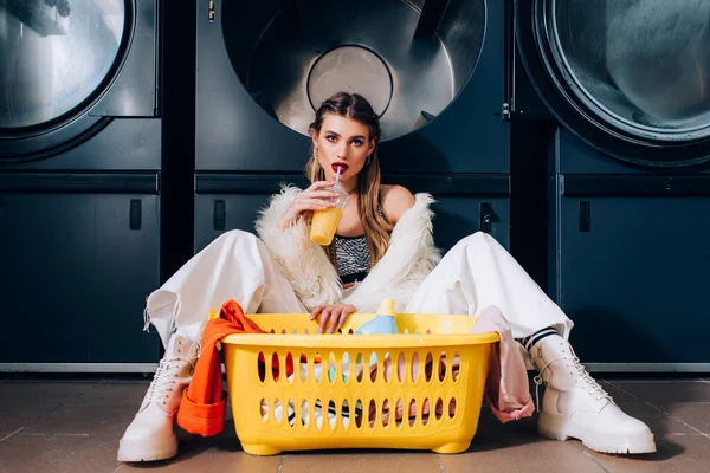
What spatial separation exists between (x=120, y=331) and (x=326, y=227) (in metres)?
0.62

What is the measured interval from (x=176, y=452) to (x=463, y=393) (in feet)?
1.54

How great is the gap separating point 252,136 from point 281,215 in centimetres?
24

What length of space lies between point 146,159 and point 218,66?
28cm

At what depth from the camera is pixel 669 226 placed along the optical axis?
1.69m

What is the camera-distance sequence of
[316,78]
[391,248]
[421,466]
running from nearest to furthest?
[421,466] < [391,248] < [316,78]

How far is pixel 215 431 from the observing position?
1.09m

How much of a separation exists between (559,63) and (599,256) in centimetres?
48

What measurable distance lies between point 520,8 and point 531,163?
1.54 feet

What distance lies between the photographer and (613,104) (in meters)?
1.63

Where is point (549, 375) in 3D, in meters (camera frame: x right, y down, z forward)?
(0.35, 0.25, 1.23)

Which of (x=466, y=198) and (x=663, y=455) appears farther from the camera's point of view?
(x=466, y=198)

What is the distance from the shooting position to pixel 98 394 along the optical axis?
1515 millimetres

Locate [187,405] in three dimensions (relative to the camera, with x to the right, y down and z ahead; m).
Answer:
(-0.27, 0.27, 1.08)

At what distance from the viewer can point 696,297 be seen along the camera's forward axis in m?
1.69

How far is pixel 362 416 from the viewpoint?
3.47 ft

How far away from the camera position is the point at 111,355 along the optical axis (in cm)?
164

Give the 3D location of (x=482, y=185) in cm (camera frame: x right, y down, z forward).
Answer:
(31, -12, 164)

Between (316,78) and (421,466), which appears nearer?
(421,466)

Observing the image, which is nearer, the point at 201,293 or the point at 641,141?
the point at 201,293

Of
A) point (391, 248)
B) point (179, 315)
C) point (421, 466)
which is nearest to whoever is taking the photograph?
point (421, 466)

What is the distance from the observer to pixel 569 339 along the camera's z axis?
5.46ft

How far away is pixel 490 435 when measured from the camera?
122cm
